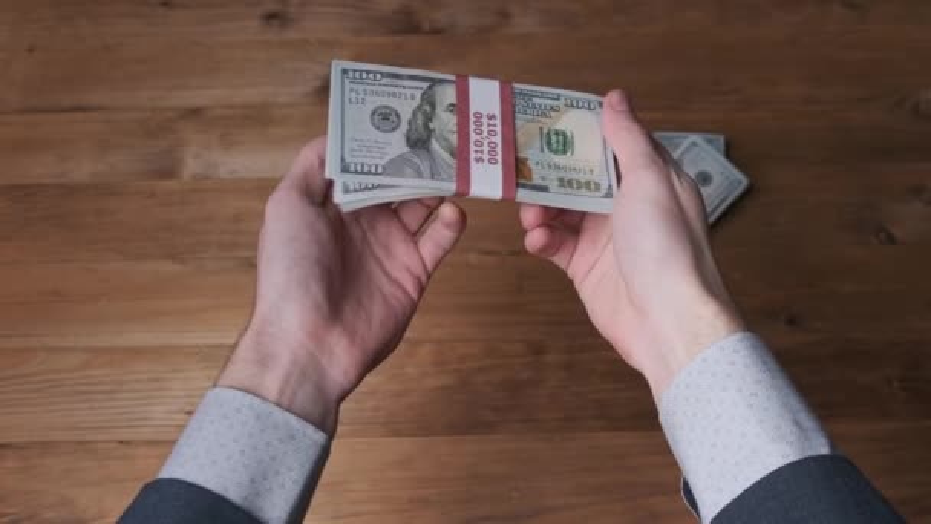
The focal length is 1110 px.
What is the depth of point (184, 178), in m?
0.799
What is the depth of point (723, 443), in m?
0.490
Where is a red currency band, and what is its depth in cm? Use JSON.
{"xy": [467, 138], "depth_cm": 61.8}
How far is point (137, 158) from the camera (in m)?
0.808
